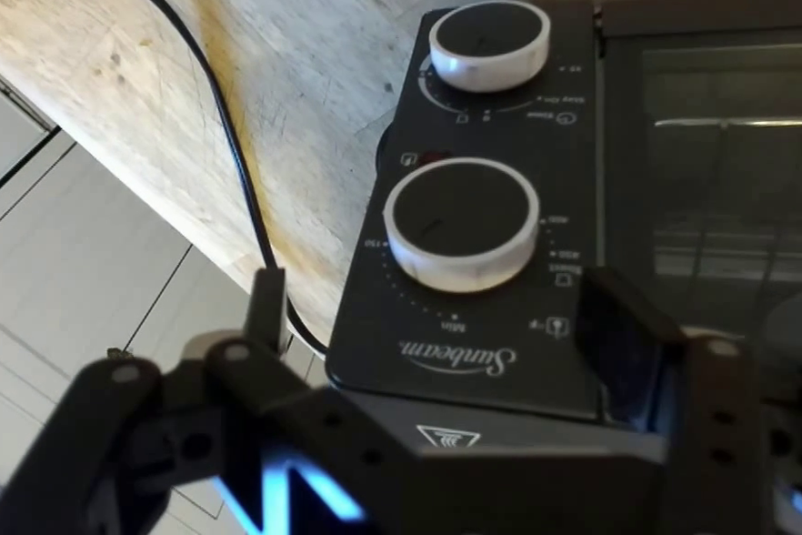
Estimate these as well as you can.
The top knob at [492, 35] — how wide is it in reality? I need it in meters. Best guess: 0.040 meters.
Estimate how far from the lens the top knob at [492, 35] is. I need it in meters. About 0.237 meters from the camera.
